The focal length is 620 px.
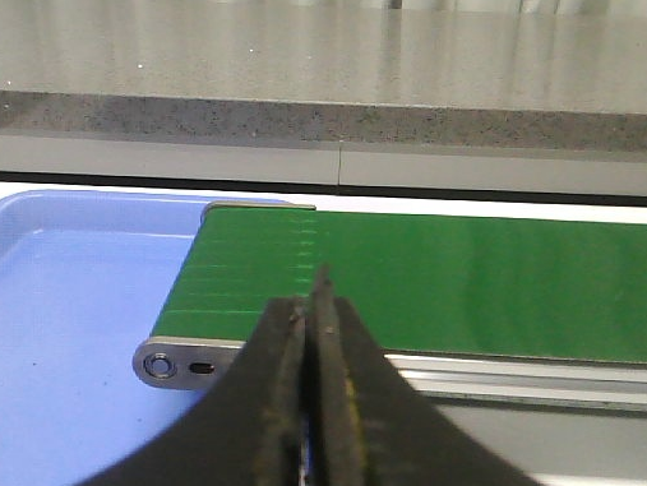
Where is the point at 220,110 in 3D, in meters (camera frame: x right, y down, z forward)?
(-0.098, -0.125, 0.581)

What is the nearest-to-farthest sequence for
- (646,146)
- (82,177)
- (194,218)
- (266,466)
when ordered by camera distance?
(266,466), (194,218), (646,146), (82,177)

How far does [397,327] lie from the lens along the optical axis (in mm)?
324

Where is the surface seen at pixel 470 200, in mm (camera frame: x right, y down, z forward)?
(147, -42, 630)

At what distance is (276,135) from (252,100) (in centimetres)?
4.2

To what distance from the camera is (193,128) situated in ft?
1.940

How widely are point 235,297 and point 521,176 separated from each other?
376 mm

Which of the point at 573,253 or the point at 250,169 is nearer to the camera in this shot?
the point at 573,253

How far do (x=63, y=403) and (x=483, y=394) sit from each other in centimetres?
22.8

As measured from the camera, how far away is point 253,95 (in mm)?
594

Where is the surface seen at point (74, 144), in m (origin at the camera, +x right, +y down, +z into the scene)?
(-0.245, -0.097, 0.607)

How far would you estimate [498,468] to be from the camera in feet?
0.224

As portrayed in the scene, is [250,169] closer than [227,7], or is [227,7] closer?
[250,169]

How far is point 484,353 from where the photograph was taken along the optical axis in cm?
30.8

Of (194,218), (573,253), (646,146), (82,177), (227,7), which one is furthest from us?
(227,7)

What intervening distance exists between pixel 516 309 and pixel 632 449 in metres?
0.098

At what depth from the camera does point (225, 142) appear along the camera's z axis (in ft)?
1.979

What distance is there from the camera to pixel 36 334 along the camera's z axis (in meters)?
0.410

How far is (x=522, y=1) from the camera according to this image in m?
1.113

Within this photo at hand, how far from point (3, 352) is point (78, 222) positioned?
162mm

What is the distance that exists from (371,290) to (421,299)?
2.8 cm

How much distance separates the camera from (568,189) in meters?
0.620

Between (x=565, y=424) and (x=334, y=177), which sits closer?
(x=565, y=424)
